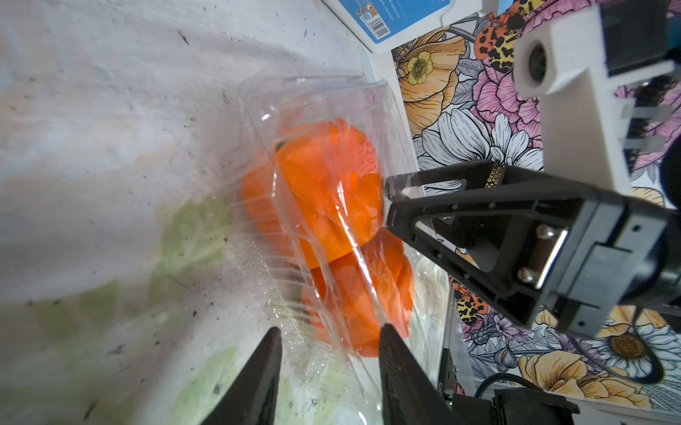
- What distance separates pixel (197, 264) from pixel (195, 132) (m)?
= 0.058
- what is distance of pixel (195, 132) to the camera
In m, please.
= 0.115
- closer one? pixel (554, 125) / pixel (323, 37)
= pixel (554, 125)
- What's the z-distance of pixel (199, 270) from the camera (m)?
= 0.107
- Can you tell how far pixel (604, 15) is from the camera (m)?
= 0.107
- How far from the camera would you say pixel (510, 342) is (m)?
= 0.589
- Checking: how far is pixel (197, 264) from my camera right now (m)?
= 0.107
